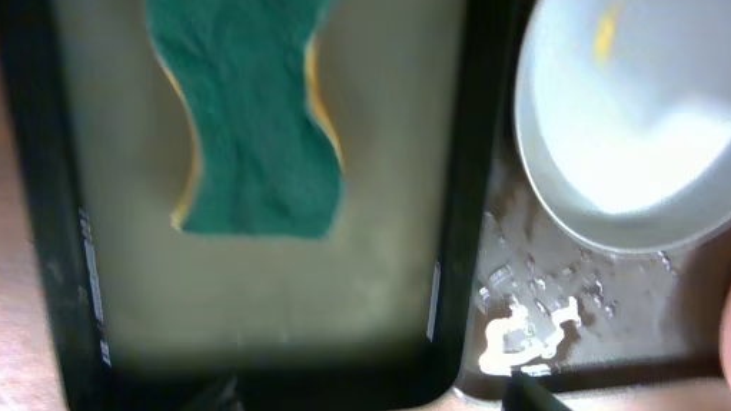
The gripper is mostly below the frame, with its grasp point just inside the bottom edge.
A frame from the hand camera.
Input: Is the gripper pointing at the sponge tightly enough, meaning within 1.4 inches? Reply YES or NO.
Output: NO
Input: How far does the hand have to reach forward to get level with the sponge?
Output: ~4.6 inches
